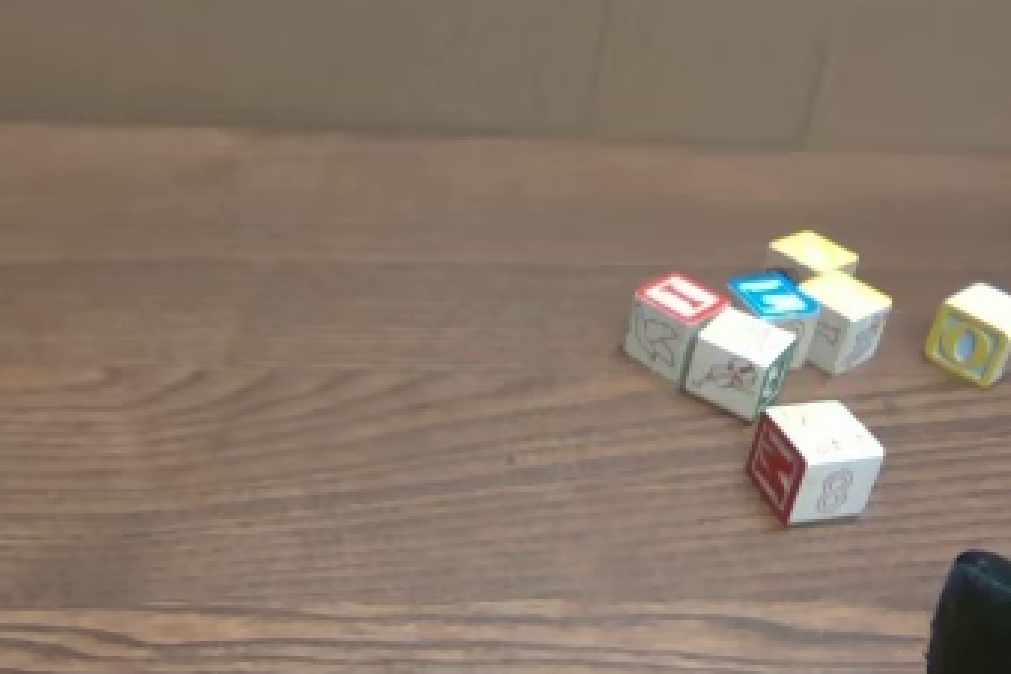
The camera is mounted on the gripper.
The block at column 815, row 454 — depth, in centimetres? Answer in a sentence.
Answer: Looking through the camera, the block at column 815, row 454 is about 32.6 cm away.
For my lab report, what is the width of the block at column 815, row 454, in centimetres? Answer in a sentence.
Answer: A gripper closing on the block at column 815, row 454 needs an opening of about 4.6 cm.
